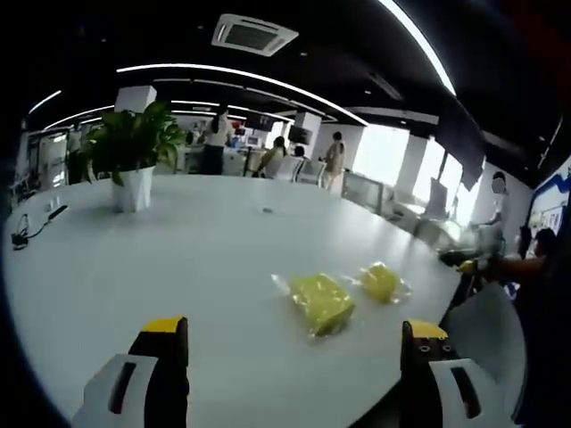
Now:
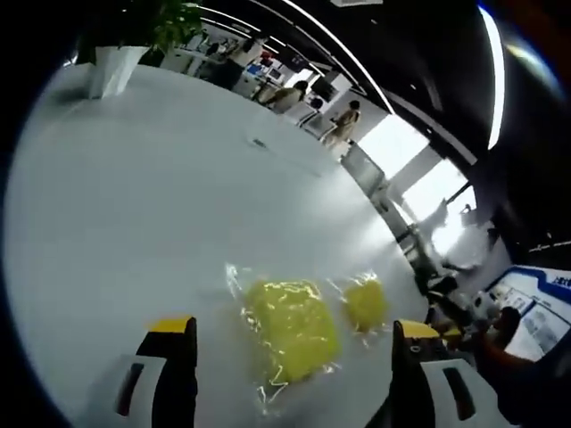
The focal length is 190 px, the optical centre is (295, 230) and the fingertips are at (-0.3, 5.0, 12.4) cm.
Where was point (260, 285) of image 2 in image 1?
[296, 279]
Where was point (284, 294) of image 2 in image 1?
[310, 280]
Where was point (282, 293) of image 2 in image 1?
[309, 280]
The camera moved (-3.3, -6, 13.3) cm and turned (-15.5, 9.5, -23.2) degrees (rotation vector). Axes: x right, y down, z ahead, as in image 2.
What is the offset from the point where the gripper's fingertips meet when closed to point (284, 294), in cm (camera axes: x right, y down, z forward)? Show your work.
Same point in image 1: (310, 280)
Lens distortion: small
Corrected for the turn = (310, 280) rotated by (15.5, -9.5, 23.2) degrees = (269, 224)
Disparity in y = 224 − 294 = -70 px
Pixels from centre = 224 − 230 = -6 px
Depth = (focal length × move down − pixels from centre × move ahead) ÷ disparity = (190 × (-6) − (-6) × 13.3) ÷ (-70) = (-1140 − (-79.8)) ÷ (-70) = -1060.2 ÷ (-70) = 15.1 cm
Right of the camera ≈ -0.9 cm
Down from the camera ≈ 5.3 cm
From the fingertips = (right, down, depth) − fingertips = (-0.9, 5.3, 15.1) − (-0.3, 5.0, 12.4) = (-0.6, 0.3, 2.7) cm
If I closed now, would that point be between the fingertips? no
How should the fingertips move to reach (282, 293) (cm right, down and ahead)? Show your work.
Same point in image 1: (309, 280)
Lens distortion: small
Corrected for the turn = (309, 280) rotated by (15.5, -9.5, 23.2) degrees = (268, 224)
Disparity in y = 224 − 293 = -69 px
Pixels from centre = 224 − 230 = -6 px
Depth = (focal length × move down − pixels from centre × move ahead) ÷ disparity = (190 × (-6) − (-6) × 13.3) ÷ (-69) = (-1140 − (-79.8)) ÷ (-69) = -1060.2 ÷ (-69) = 15.4 cm
Right of the camera ≈ -1.1 cm
Down from the camera ≈ 5.3 cm
From the fingertips = (right, down, depth) − fingertips = (-1.1, 5.3, 15.4) − (-0.3, 5.0, 12.4) = (-0.8, 0.3, 3.0) cm
If I closed now, would that point be between the fingertips? no
